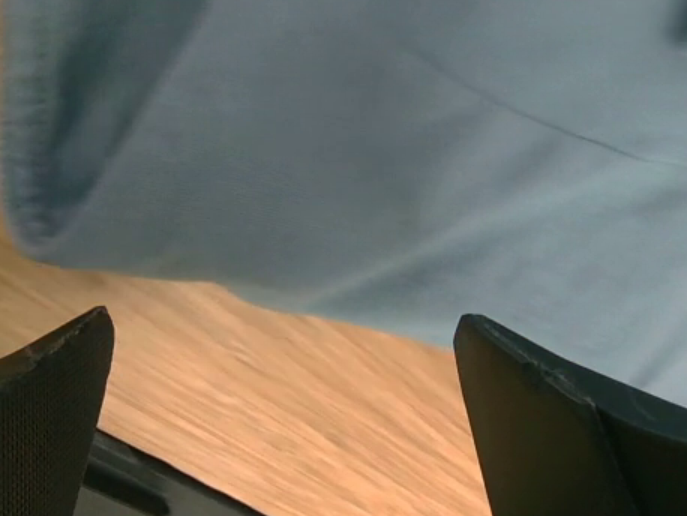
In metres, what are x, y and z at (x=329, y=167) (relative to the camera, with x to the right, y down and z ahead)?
(-0.004, -0.024, 0.154)

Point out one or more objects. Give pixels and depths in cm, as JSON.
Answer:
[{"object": "hem", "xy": [35, 171], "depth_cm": 13.3}]

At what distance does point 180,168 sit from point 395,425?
12.6 cm

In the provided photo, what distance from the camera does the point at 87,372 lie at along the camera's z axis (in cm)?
13.0

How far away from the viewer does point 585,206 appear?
0.604 ft

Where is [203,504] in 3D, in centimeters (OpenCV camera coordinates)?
(-5.2, 9.1, 21.3)

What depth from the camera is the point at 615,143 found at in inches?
6.87

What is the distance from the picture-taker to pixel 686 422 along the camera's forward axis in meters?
0.085

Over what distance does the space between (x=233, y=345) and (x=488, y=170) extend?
9.0cm

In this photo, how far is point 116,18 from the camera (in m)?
0.122

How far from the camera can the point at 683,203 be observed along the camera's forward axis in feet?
0.636

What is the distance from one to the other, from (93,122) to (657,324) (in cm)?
20.4

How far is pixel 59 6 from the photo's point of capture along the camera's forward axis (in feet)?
0.386

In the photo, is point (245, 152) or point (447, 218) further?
point (447, 218)

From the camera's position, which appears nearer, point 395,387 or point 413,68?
point 413,68

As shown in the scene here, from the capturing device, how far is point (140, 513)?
0.202 metres

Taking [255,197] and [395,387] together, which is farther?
[395,387]
